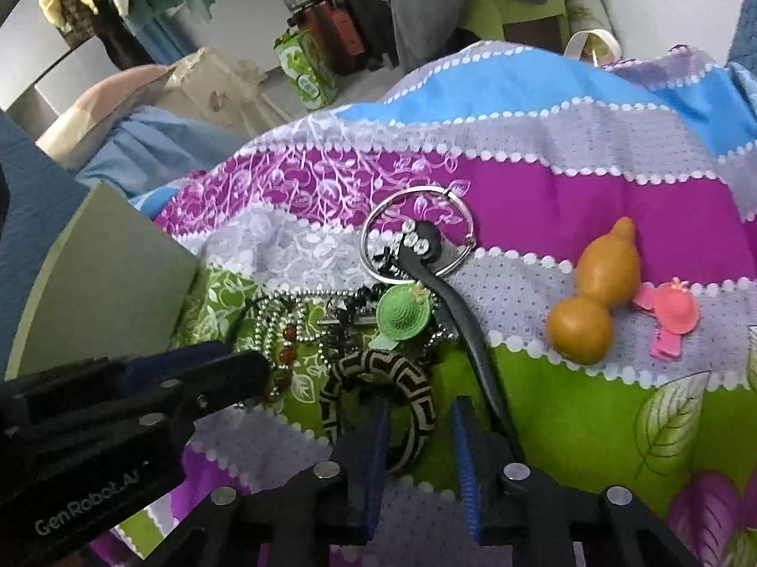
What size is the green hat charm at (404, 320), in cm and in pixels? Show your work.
Real span ≈ 2.4 cm
Edge pixels: (404, 285), (404, 341)
Span in the image = 341 - 285 = 56 px
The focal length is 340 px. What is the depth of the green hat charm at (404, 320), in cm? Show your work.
Distance = focal length * real span / span in the image = 340 * 2.4 / 56 = 14.6 cm
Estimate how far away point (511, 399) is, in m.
0.128
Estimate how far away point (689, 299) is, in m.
0.117
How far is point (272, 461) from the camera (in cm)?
14.3
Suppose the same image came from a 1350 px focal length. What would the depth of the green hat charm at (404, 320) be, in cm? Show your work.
Distance = focal length * real span / span in the image = 1350 * 2.4 / 56 = 57.9 cm
